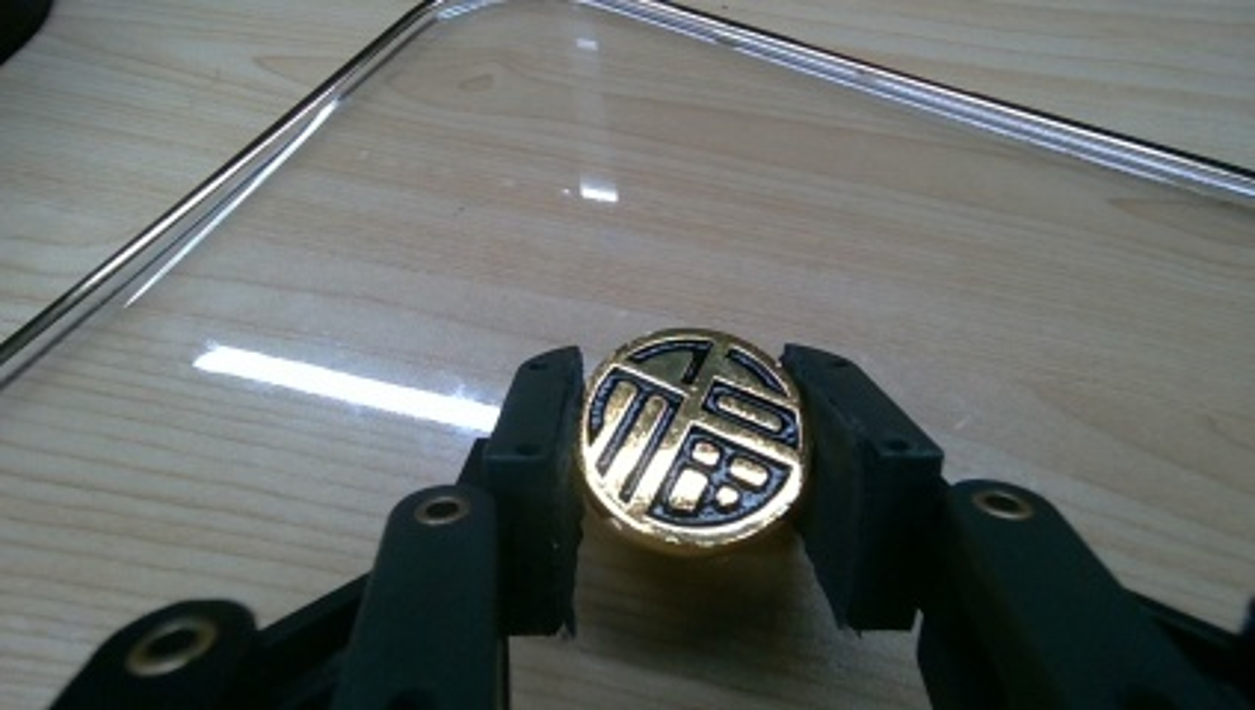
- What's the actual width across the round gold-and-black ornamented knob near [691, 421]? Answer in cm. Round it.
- 3cm
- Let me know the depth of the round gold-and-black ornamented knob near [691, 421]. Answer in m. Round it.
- 0.09m
